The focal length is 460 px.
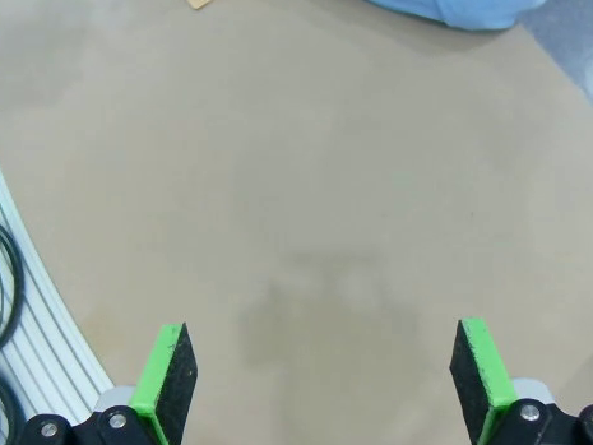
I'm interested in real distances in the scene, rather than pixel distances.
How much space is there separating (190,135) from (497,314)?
1.173 ft

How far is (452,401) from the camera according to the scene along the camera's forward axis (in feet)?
1.336

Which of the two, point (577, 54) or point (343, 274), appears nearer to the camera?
point (343, 274)

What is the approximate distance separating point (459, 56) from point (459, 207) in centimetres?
16.9

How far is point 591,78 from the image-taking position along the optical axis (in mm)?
1350

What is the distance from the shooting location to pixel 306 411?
41.6 centimetres

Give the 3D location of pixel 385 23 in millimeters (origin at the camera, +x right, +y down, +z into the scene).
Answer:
(96, -219, 472)

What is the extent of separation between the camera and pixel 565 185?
0.431 metres

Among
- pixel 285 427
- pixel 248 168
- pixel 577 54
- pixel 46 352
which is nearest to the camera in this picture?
pixel 285 427

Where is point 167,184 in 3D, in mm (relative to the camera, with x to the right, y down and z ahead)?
(-132, -38, 460)

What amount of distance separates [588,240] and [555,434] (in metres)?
0.424

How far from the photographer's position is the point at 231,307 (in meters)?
0.436

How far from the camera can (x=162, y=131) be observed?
46.9 centimetres

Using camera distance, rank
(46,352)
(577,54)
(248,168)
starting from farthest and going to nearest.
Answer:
(577,54) > (46,352) > (248,168)

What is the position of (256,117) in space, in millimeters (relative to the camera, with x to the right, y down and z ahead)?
(-41, -106, 464)

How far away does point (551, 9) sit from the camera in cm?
139.9

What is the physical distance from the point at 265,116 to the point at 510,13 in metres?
0.283

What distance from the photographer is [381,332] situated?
1.388 ft

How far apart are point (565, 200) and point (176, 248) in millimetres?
403

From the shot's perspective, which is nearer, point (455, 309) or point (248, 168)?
point (455, 309)

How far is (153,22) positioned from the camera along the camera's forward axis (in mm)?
493

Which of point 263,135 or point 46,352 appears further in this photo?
point 46,352

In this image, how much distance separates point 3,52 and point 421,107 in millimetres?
540
